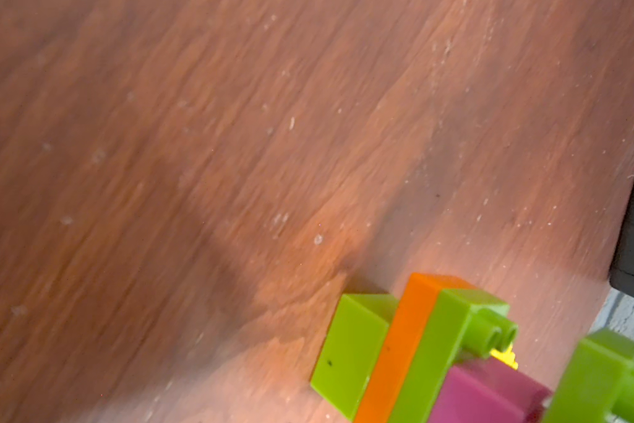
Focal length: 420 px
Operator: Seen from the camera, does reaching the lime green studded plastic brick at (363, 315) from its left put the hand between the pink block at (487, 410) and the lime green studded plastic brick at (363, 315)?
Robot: No.
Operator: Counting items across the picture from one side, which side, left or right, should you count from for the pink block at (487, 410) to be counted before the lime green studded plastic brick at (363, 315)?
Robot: Right.
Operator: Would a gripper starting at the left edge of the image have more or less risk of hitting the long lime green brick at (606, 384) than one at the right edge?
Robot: Less.
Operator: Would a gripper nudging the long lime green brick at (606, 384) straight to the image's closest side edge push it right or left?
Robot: Right.
